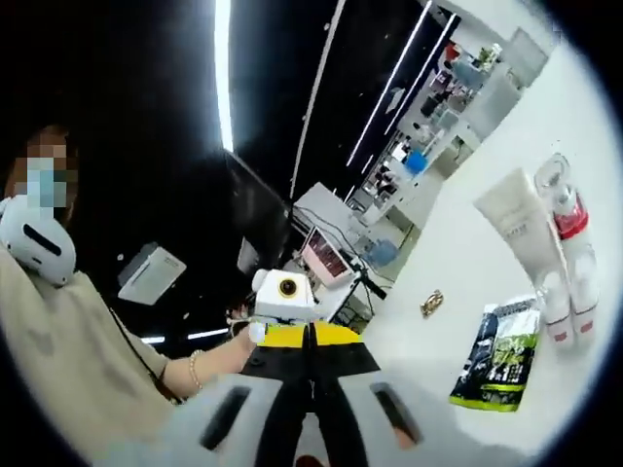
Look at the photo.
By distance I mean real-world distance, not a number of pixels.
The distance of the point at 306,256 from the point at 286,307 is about 75 centimeters.
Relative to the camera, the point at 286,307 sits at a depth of 25 centimeters.
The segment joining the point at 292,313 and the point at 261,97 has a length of 253 centimeters.
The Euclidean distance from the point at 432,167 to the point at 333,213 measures 255 centimeters.
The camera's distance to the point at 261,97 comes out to 201 centimeters.
